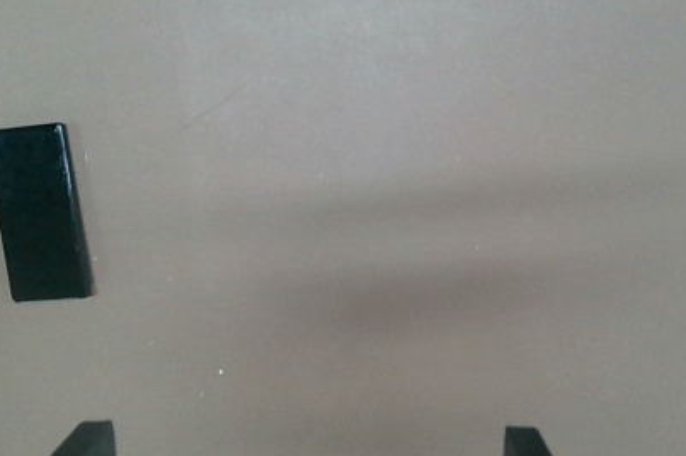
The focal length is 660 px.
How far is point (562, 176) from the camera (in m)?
0.56
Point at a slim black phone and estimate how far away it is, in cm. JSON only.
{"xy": [28, 157], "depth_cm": 57.6}
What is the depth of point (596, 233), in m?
0.57
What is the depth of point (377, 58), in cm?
55.0
